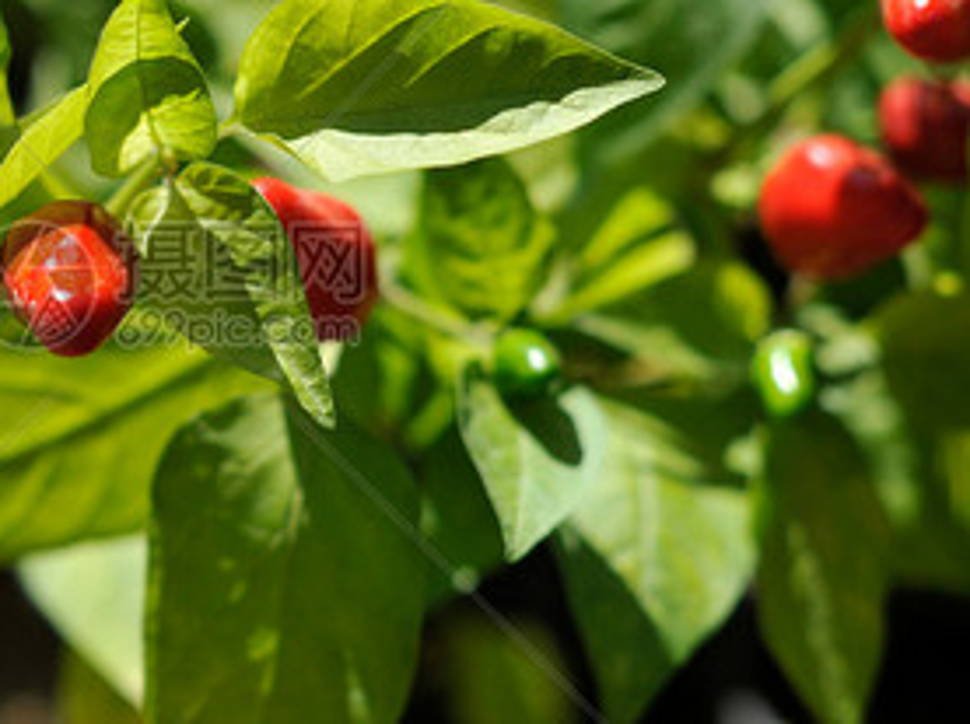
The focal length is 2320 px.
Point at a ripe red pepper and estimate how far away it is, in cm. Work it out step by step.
Pixel: (838, 208)
Edges: (761, 201), (926, 215)
Size in the image = √((926 - 761)² + (215 - 201)²) = 166 px
Actual size ≈ 2.0 cm
Depth = focal length · actual size / size in the image = 2320 · 2.0 / 166 = 28.0 cm
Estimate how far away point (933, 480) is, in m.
0.303
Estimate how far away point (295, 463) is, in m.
0.259
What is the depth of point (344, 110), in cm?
23.6
